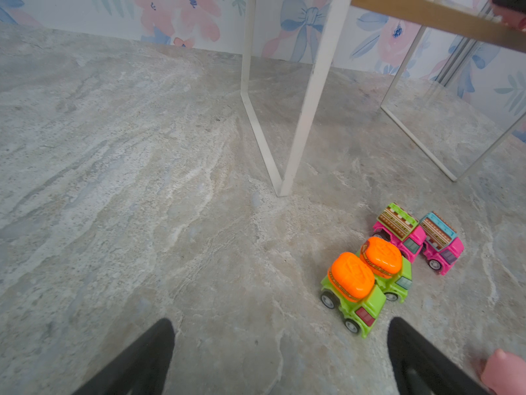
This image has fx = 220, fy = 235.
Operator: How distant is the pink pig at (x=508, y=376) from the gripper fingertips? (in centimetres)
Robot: ~18.1 cm
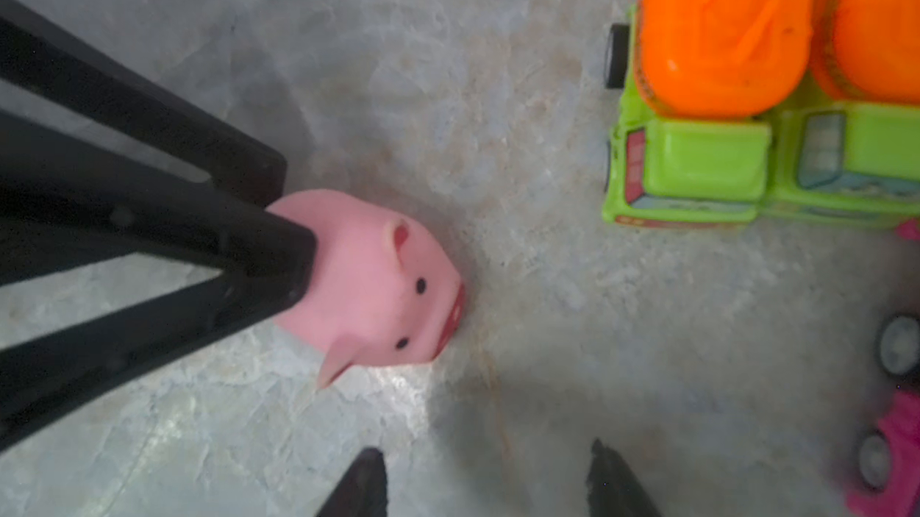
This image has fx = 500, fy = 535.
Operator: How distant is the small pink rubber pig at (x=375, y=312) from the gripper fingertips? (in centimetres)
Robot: ~3.6 cm
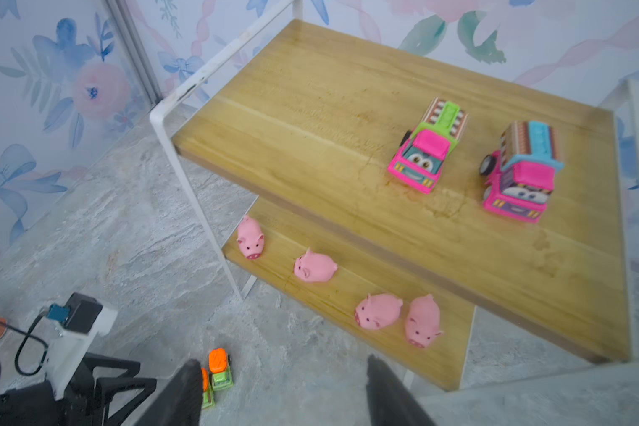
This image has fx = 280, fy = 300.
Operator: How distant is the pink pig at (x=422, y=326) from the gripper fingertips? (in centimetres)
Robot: ~23.8 cm
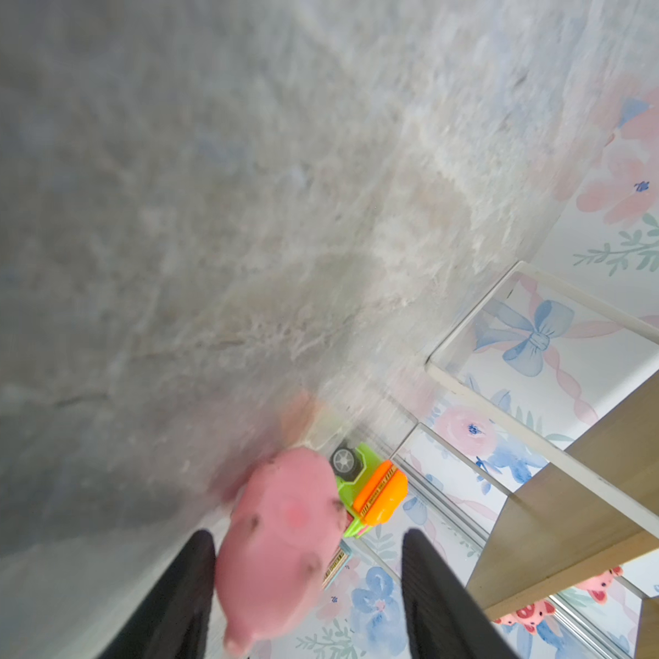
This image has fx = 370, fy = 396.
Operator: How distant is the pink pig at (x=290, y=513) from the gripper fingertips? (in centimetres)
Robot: ~0.9 cm
